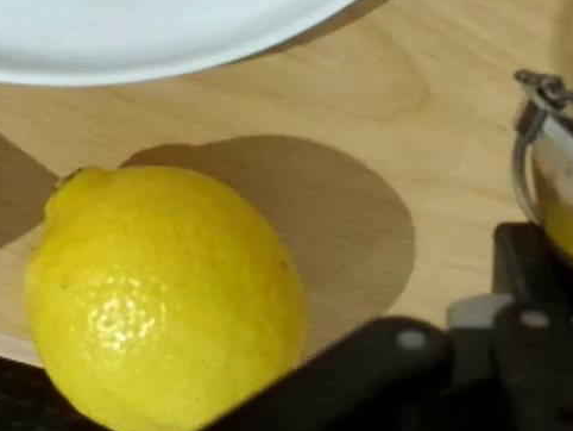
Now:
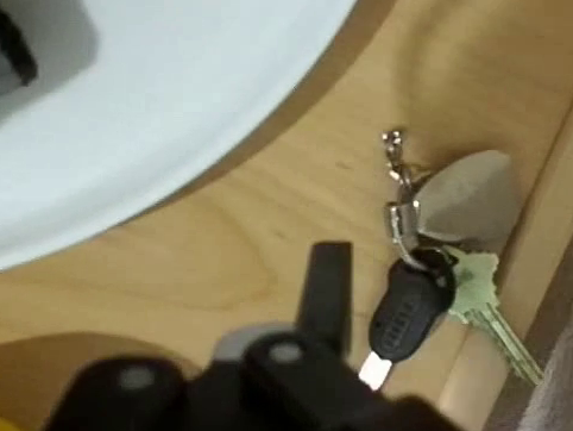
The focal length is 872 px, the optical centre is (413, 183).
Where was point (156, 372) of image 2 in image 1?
on the gripper
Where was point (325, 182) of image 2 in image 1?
[467, 11]
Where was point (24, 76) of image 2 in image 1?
out of view
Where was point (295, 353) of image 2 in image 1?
on the gripper
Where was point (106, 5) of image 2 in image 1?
out of view
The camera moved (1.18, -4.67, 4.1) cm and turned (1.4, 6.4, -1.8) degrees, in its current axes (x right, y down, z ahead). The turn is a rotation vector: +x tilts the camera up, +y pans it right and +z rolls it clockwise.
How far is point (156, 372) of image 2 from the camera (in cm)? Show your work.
In image 1: it moves with the camera, so can't triangulate
Depth by eye ≈ 11.0 cm
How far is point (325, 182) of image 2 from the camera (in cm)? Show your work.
In image 1: (467, 11)
Lens distortion: small
Without the rotation = (467, 11) rotated by (-1.4, -6.4, 1.8) degrees = (374, 33)
Disparity in y = 33 − 182 = -149 px
Pixels from centre = 33 − 183 = -150 px
Depth = (focal length × move down − pixels from centre × move ahead) ÷ disparity = (872 × (-4.67) − (-150) × 4.1) ÷ (-149) = (-4072.24 − (-615)) ÷ (-149) = -3457.24 ÷ (-149) = 23.2 cm
